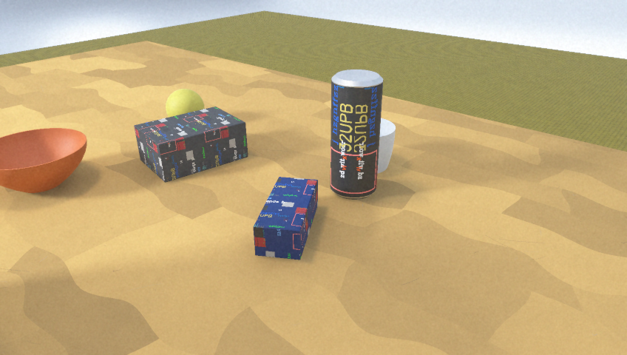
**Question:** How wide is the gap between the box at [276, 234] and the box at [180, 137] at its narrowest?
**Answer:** approximately 12.4 cm

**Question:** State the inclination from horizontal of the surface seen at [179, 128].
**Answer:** approximately 0 degrees

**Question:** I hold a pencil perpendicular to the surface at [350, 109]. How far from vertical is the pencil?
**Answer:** approximately 90 degrees

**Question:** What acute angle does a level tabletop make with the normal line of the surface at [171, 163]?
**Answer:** approximately 0 degrees

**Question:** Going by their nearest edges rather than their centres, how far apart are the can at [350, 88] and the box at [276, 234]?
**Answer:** approximately 2.8 cm

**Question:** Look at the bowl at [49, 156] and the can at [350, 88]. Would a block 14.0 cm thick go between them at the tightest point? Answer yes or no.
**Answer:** yes

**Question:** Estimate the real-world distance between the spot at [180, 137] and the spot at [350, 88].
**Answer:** approximately 22.0 cm

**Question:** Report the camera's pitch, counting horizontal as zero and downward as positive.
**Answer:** approximately 27 degrees

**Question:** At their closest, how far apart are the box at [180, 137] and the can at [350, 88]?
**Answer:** approximately 13.3 cm

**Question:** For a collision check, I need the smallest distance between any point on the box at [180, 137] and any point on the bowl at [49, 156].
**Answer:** approximately 5.7 cm

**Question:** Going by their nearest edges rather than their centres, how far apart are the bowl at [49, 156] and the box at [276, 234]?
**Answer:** approximately 23.2 cm

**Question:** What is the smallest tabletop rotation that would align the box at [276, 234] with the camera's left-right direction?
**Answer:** approximately 80 degrees

